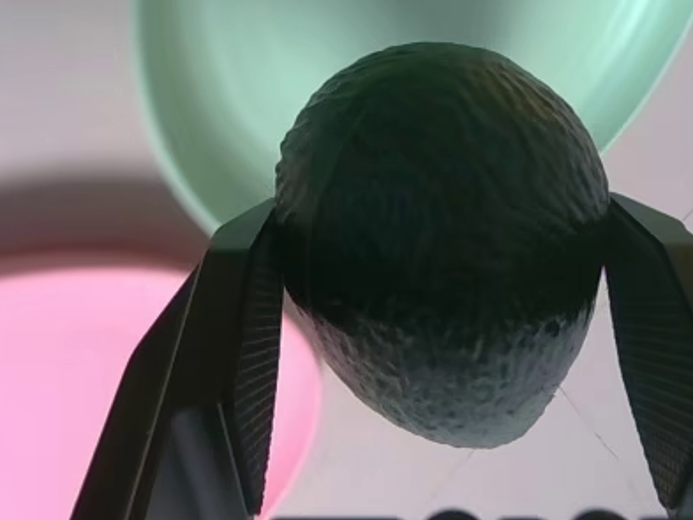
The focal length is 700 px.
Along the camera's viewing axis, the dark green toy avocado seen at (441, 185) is 3.7 in out.
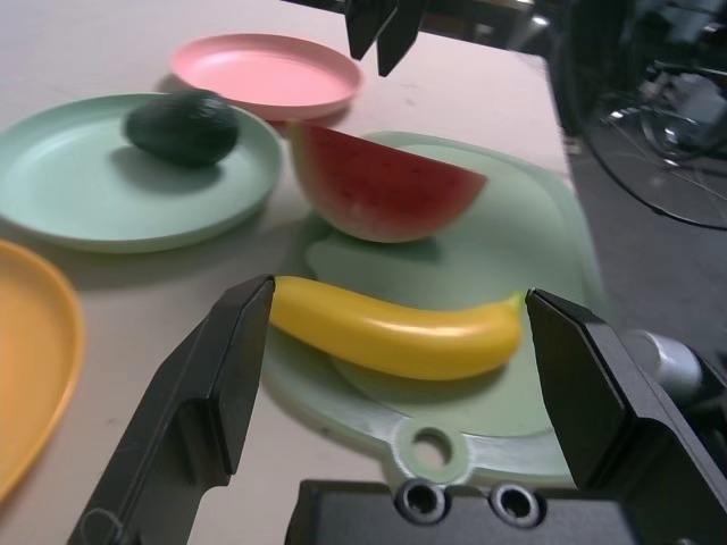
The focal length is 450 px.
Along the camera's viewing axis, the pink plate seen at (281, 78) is 18.8 in out.
